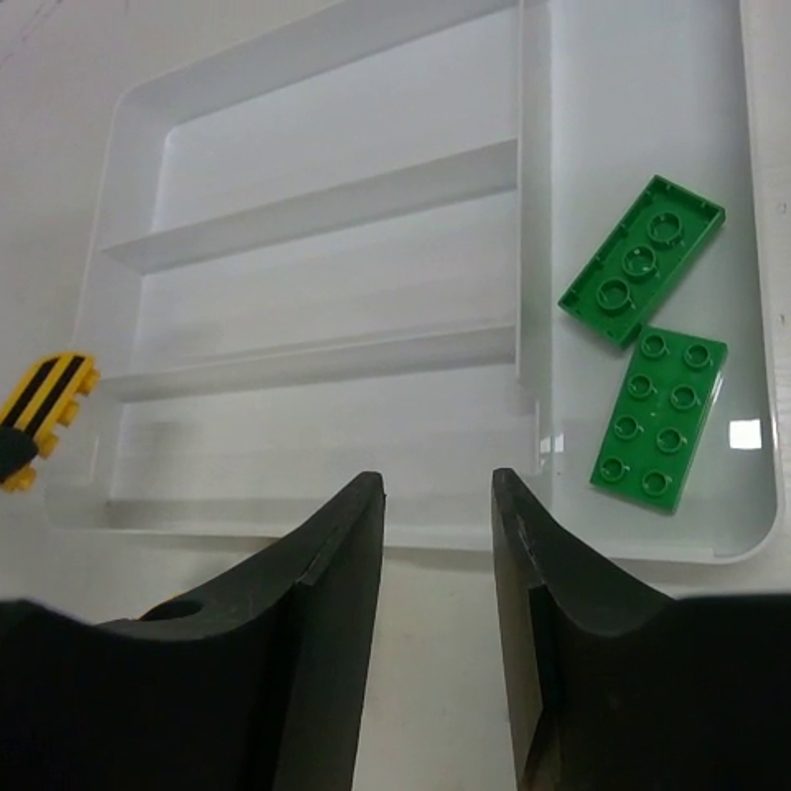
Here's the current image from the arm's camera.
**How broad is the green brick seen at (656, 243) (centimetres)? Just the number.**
3.3

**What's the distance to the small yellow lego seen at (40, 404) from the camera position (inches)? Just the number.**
10.3

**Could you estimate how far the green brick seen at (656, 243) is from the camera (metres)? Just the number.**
0.248

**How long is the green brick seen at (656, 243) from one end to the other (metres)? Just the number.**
0.063

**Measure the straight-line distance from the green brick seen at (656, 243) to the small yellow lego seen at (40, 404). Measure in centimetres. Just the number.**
25.4

